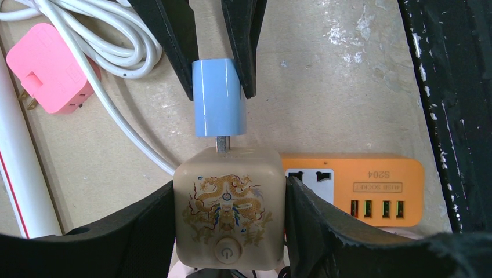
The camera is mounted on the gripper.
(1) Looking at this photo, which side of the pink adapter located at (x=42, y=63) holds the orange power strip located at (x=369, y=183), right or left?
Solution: right
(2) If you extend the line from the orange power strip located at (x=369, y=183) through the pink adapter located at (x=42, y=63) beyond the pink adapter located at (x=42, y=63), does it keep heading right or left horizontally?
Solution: left
